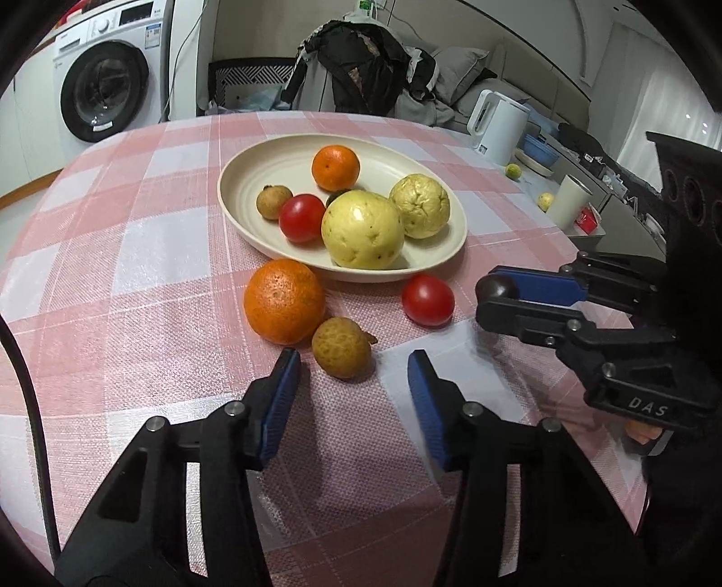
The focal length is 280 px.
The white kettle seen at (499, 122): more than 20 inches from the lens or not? Yes
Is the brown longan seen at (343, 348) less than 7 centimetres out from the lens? No
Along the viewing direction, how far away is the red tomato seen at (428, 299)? About 15.0 centimetres
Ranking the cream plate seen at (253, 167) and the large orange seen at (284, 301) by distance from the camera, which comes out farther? The cream plate
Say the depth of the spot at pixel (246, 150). About 21.1 centimetres
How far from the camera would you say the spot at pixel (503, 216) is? About 29.4 centimetres
